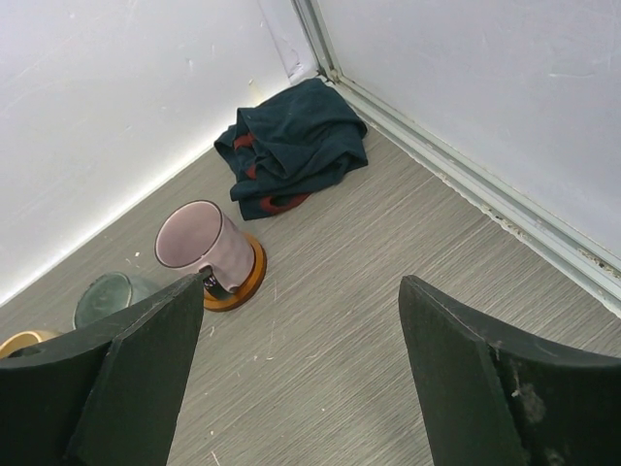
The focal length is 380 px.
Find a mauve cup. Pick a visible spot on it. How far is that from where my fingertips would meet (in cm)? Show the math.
Where the fingertips would meet: at (299, 283), depth: about 14.9 cm
Mauve cup: at (199, 240), depth: about 46.0 cm
Forward = object depth - fingertip depth = 46.0 - 14.9 = 31.1 cm
Right of the fingertips: about -12.5 cm
Down from the fingertips: about -1.4 cm
Distance = sqrt(forward^2 + right^2 + down^2) = sqrt(31.1^2 + (-12.5)^2 + (-1.4)^2) = 33.5 cm
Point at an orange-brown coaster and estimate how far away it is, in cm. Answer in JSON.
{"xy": [253, 282], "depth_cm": 45.8}
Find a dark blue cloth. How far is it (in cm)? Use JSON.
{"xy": [289, 148], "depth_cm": 47.3}
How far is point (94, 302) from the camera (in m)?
0.431
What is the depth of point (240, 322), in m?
0.451
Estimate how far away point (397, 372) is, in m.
0.359
